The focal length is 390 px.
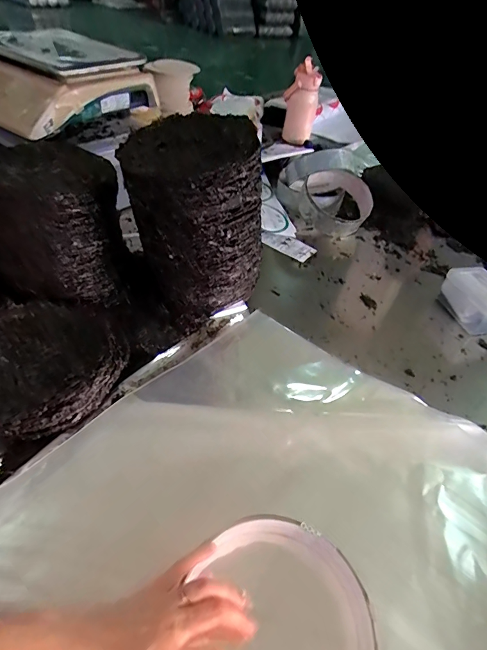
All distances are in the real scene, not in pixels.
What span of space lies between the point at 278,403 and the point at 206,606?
0.263 meters

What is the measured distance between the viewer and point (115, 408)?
51.3cm

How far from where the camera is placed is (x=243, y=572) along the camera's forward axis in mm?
435

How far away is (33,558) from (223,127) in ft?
1.948

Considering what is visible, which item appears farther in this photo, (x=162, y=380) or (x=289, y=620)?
(x=162, y=380)

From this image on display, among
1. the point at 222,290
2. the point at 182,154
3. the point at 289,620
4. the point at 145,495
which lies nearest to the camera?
the point at 289,620

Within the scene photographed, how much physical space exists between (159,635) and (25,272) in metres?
0.517

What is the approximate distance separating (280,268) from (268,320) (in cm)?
18.8

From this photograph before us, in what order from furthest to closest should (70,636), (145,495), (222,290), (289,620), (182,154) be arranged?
1. (222,290)
2. (182,154)
3. (145,495)
4. (289,620)
5. (70,636)

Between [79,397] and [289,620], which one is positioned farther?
[79,397]

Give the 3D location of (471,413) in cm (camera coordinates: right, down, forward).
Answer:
(37.1, 14.3, 63.0)

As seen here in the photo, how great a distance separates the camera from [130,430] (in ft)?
1.625

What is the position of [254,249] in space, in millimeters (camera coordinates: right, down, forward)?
(18, -123, 629)

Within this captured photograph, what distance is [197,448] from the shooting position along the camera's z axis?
19.51 inches

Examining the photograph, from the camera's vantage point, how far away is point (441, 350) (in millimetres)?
718

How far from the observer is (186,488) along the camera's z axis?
47.2 centimetres

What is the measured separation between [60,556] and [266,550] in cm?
22.3

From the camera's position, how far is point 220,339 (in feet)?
2.091

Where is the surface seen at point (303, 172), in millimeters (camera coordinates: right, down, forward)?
(149, -378, 965)

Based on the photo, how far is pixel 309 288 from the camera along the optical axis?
79.9 cm

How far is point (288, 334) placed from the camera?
0.670m

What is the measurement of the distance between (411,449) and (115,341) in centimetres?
44.0

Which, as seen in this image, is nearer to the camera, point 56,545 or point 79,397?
point 56,545
